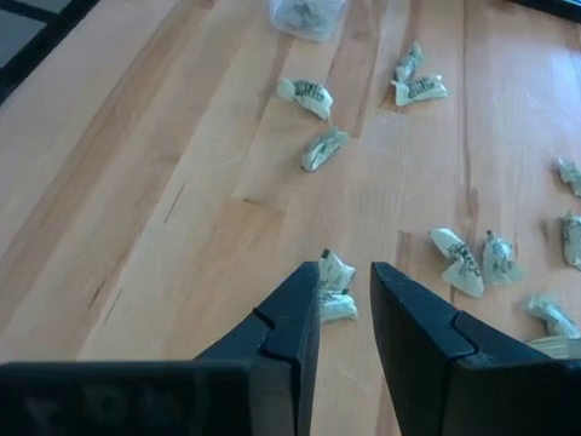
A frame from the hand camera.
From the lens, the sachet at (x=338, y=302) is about 253 mm away.
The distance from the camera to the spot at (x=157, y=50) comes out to 362 mm.
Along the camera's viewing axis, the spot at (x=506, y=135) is 375 mm out.
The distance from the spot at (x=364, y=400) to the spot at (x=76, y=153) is 263 mm.
